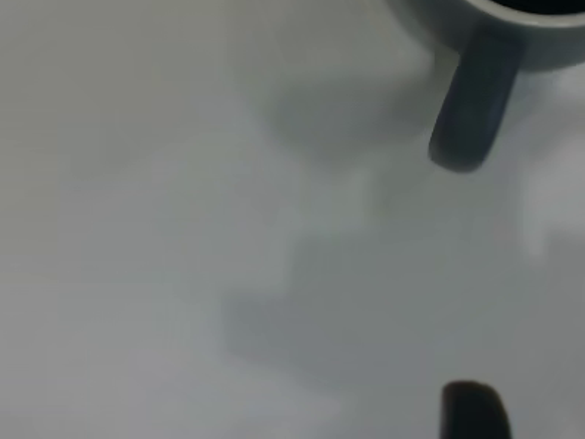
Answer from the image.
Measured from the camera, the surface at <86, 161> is 13.6 in away.
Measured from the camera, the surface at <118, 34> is 13.4 in away.
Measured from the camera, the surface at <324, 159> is 12.9 in away.
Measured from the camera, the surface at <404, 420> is 12.9 in away.
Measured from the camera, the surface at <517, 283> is 12.5 in away.
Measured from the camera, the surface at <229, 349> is 13.4 in away.
